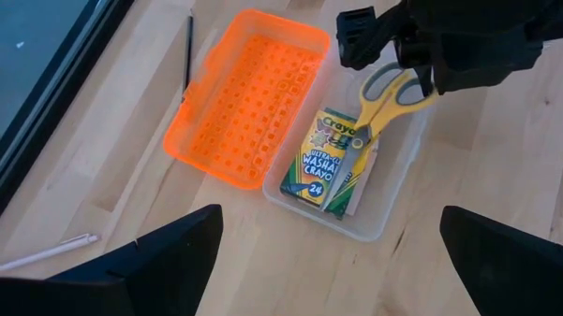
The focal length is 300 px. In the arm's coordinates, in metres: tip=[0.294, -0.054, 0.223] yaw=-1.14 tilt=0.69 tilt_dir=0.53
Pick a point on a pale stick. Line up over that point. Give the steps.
Pale stick: at (47, 252)
Spot straight below the gripper: (330, 260)
Offset right in the image: about -0.342 m
Offset up in the image: about 0.010 m
Image right, in the arm's axes = (cos(yaw), sin(yaw)) = (cos(-1.14), sin(-1.14)) = (0.418, -0.909)
Image up, in the arm's axes = (-sin(yaw), cos(yaw)) = (0.909, 0.418)
Move = offset right * image right + offset up * image up = -0.342 * (0.418, -0.909) + 0.010 * (0.909, 0.418) = (-0.134, 0.315) m
New position = tip + move = (0.294, -0.054) + (-0.134, 0.315) = (0.160, 0.261) m
Length of the move = sqrt((-0.134)^2 + 0.315^2) = 0.342 m
Lined up before moving (within 0.02 m)? 0.342 >= 0.02, so no
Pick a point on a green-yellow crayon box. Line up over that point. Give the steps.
Green-yellow crayon box: at (328, 164)
Spot straight below the gripper: (330, 260)
Offset right in the image: about 0.001 m
Offset up in the image: about 0.094 m
Image right, in the arm's axes = (cos(yaw), sin(yaw)) = (cos(-1.14), sin(-1.14)) = (0.418, -0.909)
Image up, in the arm's axes = (-sin(yaw), cos(yaw)) = (0.909, 0.418)
Move = offset right * image right + offset up * image up = 0.001 * (0.418, -0.909) + 0.094 * (0.909, 0.418) = (0.086, 0.038) m
New position = tip + move = (0.294, -0.054) + (0.086, 0.038) = (0.380, -0.016) m
Length of the move = sqrt(0.086^2 + 0.038^2) = 0.094 m
Lined up before moving (within 0.02 m)? 0.094 >= 0.02, so no
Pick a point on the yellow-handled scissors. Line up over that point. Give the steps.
Yellow-handled scissors: at (393, 94)
Spot straight below the gripper: (330, 260)
Offset right in the image: about 0.077 m
Offset up in the image: about 0.176 m
Image right, in the arm's axes = (cos(yaw), sin(yaw)) = (cos(-1.14), sin(-1.14)) = (0.418, -0.909)
Image up, in the arm's axes = (-sin(yaw), cos(yaw)) = (0.909, 0.418)
Move = offset right * image right + offset up * image up = 0.077 * (0.418, -0.909) + 0.176 * (0.909, 0.418) = (0.192, 0.004) m
New position = tip + move = (0.294, -0.054) + (0.192, 0.004) = (0.486, -0.050) m
Length of the move = sqrt(0.192^2 + 0.004^2) = 0.192 m
Lined up before moving (within 0.02 m)? 0.192 >= 0.02, so no
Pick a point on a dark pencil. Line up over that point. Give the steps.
Dark pencil: at (188, 51)
Spot straight below the gripper: (330, 260)
Offset right in the image: about -0.190 m
Offset up in the image: about 0.285 m
Image right, in the arm's axes = (cos(yaw), sin(yaw)) = (cos(-1.14), sin(-1.14)) = (0.418, -0.909)
Image up, in the arm's axes = (-sin(yaw), cos(yaw)) = (0.909, 0.418)
Move = offset right * image right + offset up * image up = -0.190 * (0.418, -0.909) + 0.285 * (0.909, 0.418) = (0.180, 0.292) m
New position = tip + move = (0.294, -0.054) + (0.180, 0.292) = (0.474, 0.238) m
Length of the move = sqrt(0.180^2 + 0.292^2) = 0.343 m
Lined up before moving (within 0.02 m)? 0.343 >= 0.02, so no
